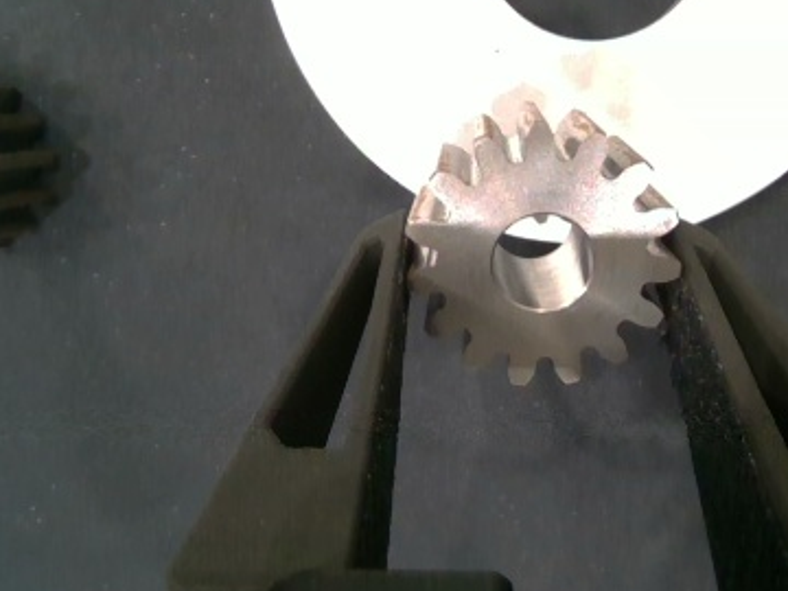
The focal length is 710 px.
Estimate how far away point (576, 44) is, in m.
0.152
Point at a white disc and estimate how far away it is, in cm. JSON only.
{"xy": [723, 88], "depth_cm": 15.6}
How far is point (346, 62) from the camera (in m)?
0.150
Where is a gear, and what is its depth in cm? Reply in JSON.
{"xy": [539, 296], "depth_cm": 11.1}
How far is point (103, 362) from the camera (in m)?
0.168
